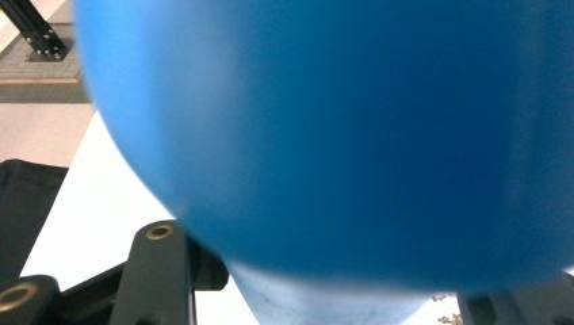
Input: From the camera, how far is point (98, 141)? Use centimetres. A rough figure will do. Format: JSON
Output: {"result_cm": 22}
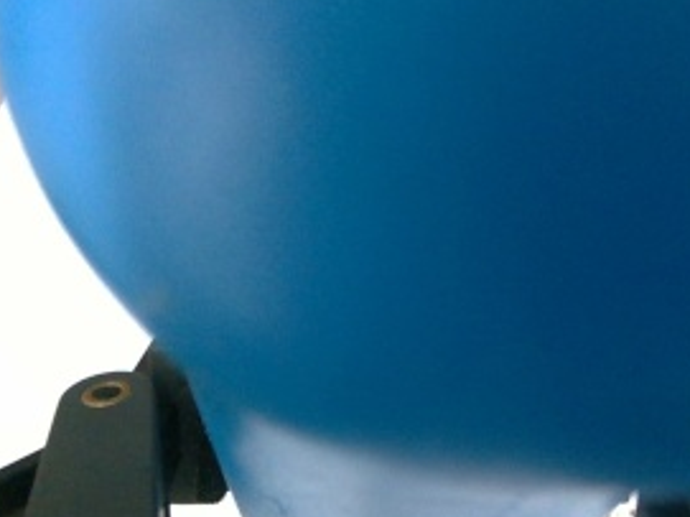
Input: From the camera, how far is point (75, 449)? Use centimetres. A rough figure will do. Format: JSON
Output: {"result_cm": 7}
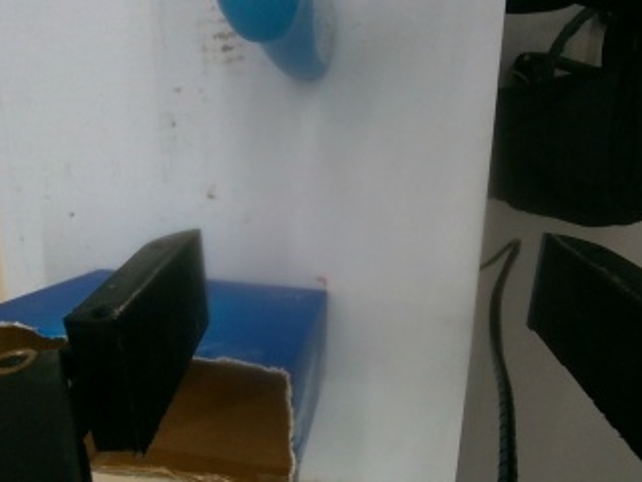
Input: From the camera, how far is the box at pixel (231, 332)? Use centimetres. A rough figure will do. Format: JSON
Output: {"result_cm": 32}
